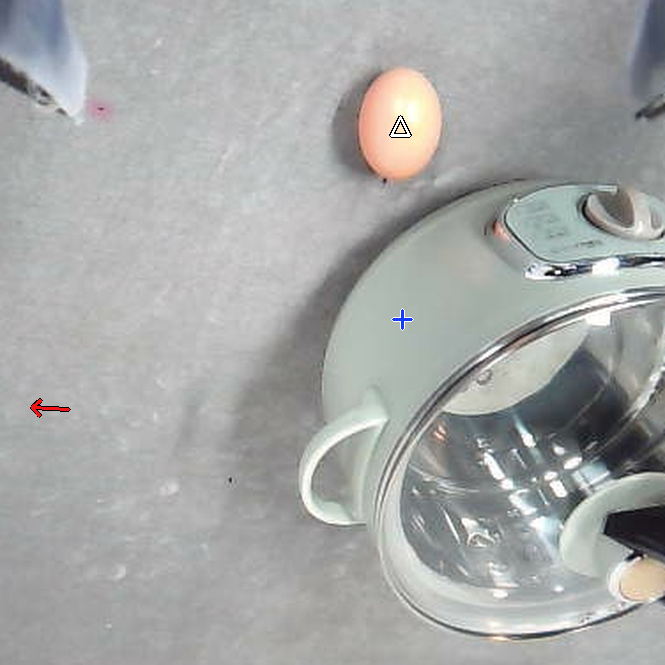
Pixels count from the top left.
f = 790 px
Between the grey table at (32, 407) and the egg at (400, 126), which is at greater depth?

the grey table

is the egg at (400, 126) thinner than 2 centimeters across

no

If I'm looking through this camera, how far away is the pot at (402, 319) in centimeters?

40.2 centimeters

